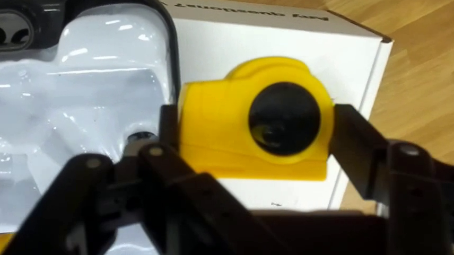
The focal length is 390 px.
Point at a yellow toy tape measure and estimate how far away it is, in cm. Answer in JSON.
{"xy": [255, 115], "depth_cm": 15.9}
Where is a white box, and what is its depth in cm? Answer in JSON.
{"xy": [232, 32], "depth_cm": 29.3}
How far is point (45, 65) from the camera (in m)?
0.242
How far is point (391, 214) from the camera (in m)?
0.087
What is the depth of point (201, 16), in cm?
30.4
